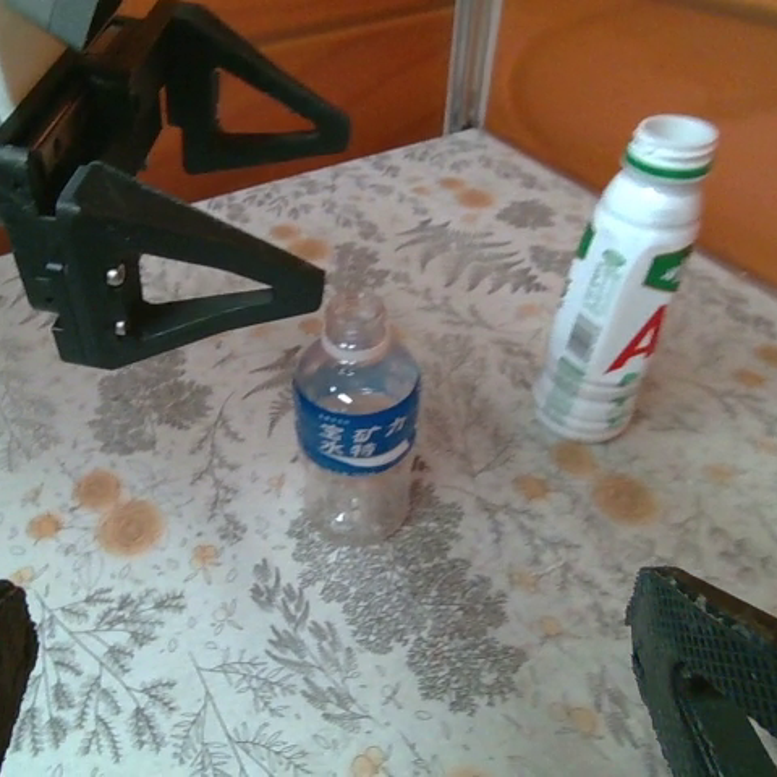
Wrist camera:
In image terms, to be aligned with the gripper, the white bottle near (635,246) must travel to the left.
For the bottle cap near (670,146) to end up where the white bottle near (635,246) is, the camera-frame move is 5 mm to the left, 42 mm down and 24 mm forward.
